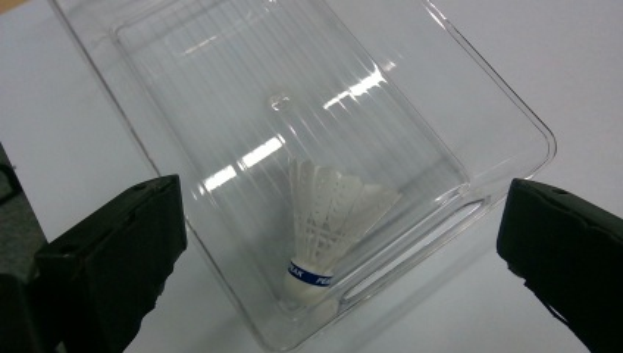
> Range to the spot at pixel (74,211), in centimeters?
21.4
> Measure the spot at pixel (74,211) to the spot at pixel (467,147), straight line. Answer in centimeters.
27.3
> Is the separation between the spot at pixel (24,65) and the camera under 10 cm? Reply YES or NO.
NO
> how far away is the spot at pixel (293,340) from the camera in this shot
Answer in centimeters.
19.3
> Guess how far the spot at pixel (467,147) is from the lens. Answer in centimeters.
22.1
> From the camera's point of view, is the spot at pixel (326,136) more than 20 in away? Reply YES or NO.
NO
